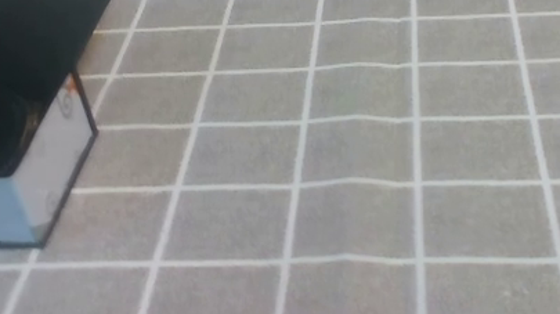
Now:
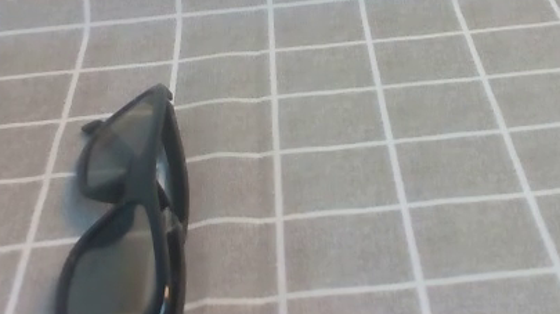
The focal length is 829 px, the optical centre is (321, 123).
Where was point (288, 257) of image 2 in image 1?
[426, 222]
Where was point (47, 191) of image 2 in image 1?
[195, 139]
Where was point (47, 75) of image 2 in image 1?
[196, 29]
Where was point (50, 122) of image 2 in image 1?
[198, 74]
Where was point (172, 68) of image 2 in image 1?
[314, 29]
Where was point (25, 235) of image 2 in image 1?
[175, 178]
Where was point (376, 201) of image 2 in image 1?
[517, 175]
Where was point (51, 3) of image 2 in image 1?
out of view
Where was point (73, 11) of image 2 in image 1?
out of view
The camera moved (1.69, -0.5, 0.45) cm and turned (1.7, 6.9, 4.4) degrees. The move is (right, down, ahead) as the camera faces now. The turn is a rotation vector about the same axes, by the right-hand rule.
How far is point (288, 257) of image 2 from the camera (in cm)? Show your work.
Same point in image 1: (426, 222)
Lens distortion: small
With the camera's turn undone = (426, 222) rotated by (-1.7, -6.9, -4.4) degrees = (334, 242)
Parallax in x = 334 − 288 = 46 px
Pixels from centre = 334 − 321 = 13 px
Depth = (focal length × move right − pixels from centre × move ahead) / parallax = (829 × 1.69 − 13 × 0.45) / 46 = (1401.01 − 5.85) / 46 = 1395.16 / 46 = 30.3 cm
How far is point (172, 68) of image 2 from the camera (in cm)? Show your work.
Same point in image 1: (314, 29)
Lens distortion: small
With the camera's turn undone = (314, 29) rotated by (-1.7, -6.9, -4.4) degrees = (208, 58)
Parallax in x = 208 − 172 = 36 px
Pixels from centre = 208 − 321 = -113 px
Depth = (focal length × move right − pixels from centre × move ahead) / parallax = (829 × 1.69 − (-113) × 0.45) / 36 = (1401.01 − (-50.85)) / 36 = 1451.86 / 36 = 40.3 cm
